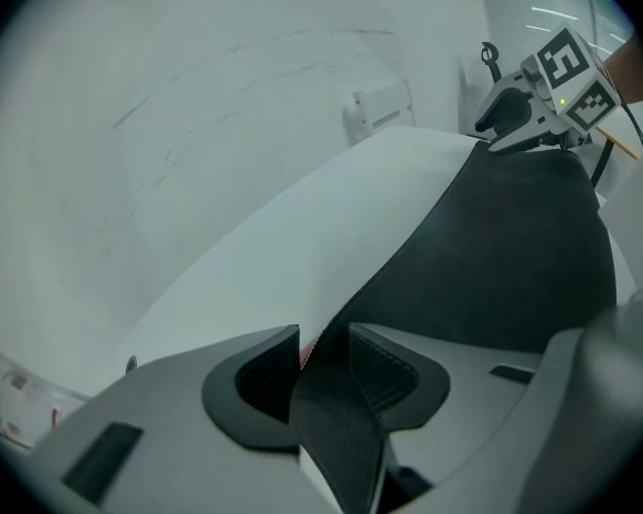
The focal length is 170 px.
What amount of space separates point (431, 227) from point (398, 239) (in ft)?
0.116

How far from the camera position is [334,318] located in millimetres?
133

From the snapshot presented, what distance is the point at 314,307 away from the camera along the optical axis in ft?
0.478

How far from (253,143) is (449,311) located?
0.477 metres

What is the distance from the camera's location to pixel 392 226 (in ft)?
0.543

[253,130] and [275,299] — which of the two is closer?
[275,299]

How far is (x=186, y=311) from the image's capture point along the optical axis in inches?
7.91

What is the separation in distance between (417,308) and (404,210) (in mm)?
112

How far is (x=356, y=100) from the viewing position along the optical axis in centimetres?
39.0

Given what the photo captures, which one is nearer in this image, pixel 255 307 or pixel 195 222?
pixel 255 307

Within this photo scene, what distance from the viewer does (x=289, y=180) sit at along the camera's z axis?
453 millimetres

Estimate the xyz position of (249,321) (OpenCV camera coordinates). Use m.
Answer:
(-0.074, 0.067, 0.159)

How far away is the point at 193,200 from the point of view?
1.053 feet

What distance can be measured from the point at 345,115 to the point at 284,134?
0.245 metres

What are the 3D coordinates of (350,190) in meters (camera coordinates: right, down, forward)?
(0.042, -0.096, 0.227)

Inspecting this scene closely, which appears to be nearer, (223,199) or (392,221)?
(392,221)

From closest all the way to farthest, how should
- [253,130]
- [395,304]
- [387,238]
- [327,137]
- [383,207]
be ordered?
1. [395,304]
2. [387,238]
3. [383,207]
4. [253,130]
5. [327,137]

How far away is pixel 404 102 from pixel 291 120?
0.528m

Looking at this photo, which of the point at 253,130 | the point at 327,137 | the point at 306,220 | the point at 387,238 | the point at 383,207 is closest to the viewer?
the point at 387,238

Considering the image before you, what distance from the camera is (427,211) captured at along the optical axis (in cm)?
15.9

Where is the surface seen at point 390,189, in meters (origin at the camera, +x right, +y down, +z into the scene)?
(0.092, -0.089, 0.199)

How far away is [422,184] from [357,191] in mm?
88

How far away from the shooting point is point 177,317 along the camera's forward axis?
202 millimetres
